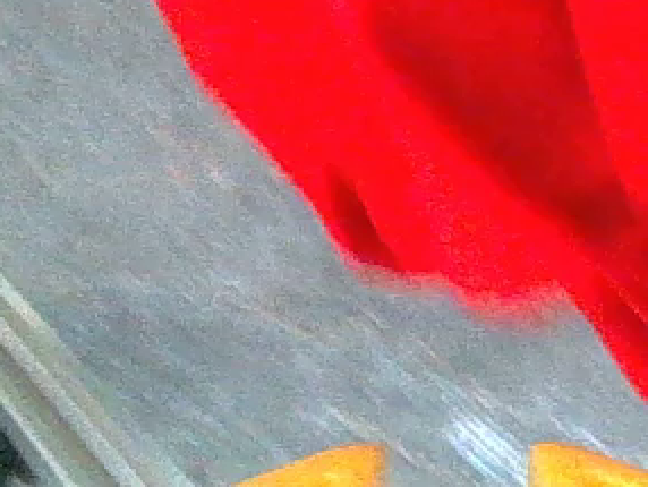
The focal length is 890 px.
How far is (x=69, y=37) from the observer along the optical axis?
0.408 meters

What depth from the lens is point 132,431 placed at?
0.348 m

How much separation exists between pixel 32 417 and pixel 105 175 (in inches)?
4.10

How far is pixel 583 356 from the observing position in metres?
0.227

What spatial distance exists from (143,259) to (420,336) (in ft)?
0.443

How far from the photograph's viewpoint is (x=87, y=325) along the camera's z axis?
0.374 m

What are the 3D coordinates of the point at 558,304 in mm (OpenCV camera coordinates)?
(63, 16, 233)

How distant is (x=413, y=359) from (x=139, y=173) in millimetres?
152

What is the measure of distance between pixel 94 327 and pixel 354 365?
0.445 feet

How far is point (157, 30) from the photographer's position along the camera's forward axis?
1.195ft

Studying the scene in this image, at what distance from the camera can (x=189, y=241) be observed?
0.337 m

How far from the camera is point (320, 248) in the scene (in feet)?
0.960

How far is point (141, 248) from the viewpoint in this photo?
35.6cm

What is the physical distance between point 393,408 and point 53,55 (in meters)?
0.245

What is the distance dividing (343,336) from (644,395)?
105 mm

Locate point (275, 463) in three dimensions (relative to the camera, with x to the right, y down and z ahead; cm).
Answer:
(-1.4, 7.0, 29.8)

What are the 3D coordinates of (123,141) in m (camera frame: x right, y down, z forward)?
(-0.080, -0.042, 0.372)

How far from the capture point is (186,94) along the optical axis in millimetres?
348
